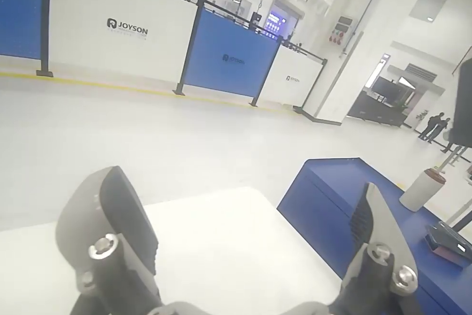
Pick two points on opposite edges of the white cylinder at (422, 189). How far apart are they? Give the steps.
Physical size ≈ 7.7 cm
Edge pixels: (414, 181), (430, 197)
Size in the image = √((430 - 414)² + (197 - 181)²) = 23 px
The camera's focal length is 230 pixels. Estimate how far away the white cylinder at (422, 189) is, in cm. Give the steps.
Distance from the camera = focal length × physical size / size in the image = 230 × 7.7 / 23 = 77.0 cm
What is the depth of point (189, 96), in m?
3.31
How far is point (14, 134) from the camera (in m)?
1.45
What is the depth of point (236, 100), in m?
3.97
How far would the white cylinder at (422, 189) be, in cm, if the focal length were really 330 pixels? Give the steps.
Distance from the camera = focal length × physical size / size in the image = 330 × 7.7 / 23 = 110.5 cm
